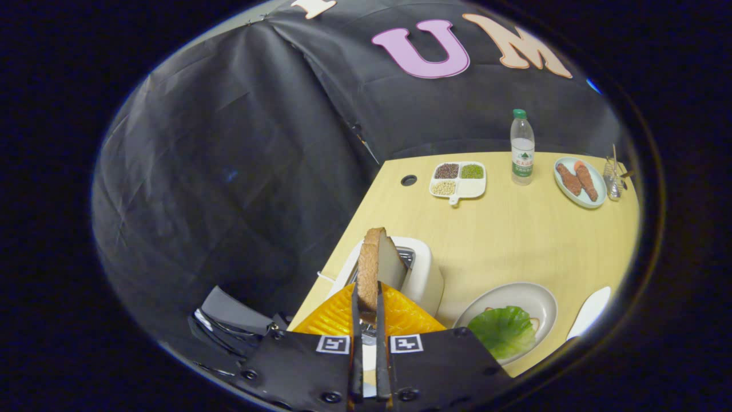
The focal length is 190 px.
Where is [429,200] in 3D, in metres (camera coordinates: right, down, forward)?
(0.161, -0.042, 0.504)

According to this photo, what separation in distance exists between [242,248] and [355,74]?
2.987 feet

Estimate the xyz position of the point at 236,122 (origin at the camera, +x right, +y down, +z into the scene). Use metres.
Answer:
(-0.480, -0.373, 0.459)

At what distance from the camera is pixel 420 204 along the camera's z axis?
1.665 feet

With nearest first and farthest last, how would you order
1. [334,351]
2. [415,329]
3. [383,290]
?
1. [334,351]
2. [415,329]
3. [383,290]

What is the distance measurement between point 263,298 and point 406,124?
3.605 ft

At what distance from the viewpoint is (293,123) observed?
0.601 metres

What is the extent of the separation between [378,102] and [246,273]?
985 mm

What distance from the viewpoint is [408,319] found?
0.293 ft

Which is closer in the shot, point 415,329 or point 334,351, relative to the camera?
point 334,351

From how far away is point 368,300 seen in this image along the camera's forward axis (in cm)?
11.7

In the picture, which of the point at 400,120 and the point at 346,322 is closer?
the point at 346,322

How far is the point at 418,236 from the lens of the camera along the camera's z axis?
43.1 cm

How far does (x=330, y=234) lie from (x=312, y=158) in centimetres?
40.2

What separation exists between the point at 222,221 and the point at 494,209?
862 mm

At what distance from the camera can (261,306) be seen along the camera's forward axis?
0.686 meters

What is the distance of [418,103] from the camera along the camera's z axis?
590mm

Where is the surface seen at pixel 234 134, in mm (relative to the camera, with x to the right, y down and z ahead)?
(-483, -322, 474)

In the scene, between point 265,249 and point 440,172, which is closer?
point 440,172

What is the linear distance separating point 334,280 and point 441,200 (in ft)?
1.197

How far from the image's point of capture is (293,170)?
66.8 cm

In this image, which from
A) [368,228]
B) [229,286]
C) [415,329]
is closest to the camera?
[415,329]

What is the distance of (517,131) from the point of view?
0.943ft
